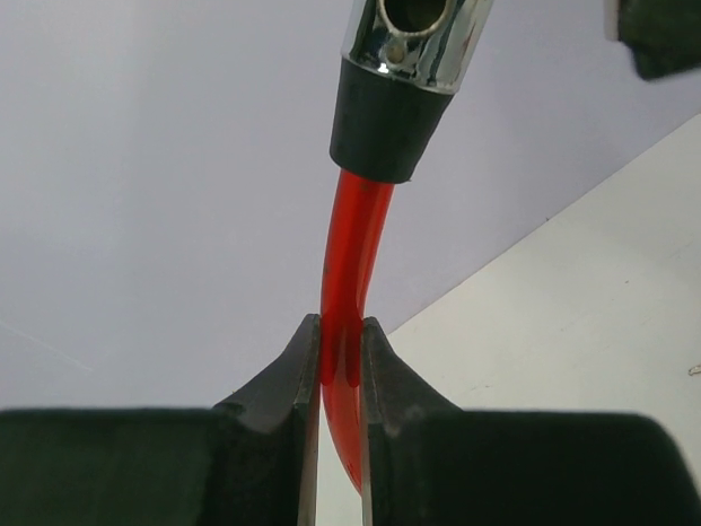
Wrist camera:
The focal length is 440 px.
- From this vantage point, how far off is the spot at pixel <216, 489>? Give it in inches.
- The depth is 1.3 inches.
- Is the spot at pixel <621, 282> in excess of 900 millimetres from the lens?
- No.
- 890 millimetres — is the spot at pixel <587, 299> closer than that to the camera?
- Yes.
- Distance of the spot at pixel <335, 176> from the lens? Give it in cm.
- 51.2 centimetres.
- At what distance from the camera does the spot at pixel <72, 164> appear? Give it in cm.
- Close to 46.5 centimetres.
